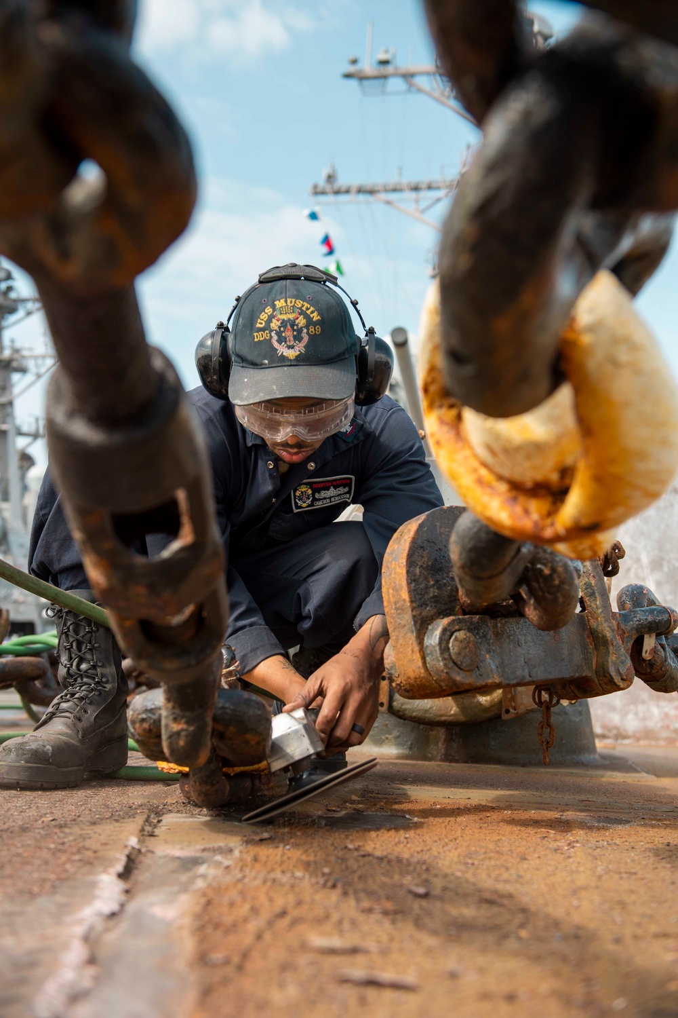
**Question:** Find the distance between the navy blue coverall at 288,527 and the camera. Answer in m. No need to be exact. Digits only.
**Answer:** 1.7

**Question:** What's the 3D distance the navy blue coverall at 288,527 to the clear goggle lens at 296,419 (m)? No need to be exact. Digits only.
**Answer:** 0.2

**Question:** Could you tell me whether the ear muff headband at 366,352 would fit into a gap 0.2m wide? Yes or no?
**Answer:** no

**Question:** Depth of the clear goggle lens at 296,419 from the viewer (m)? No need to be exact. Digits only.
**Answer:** 1.6

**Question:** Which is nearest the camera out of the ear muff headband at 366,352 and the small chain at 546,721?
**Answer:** small chain

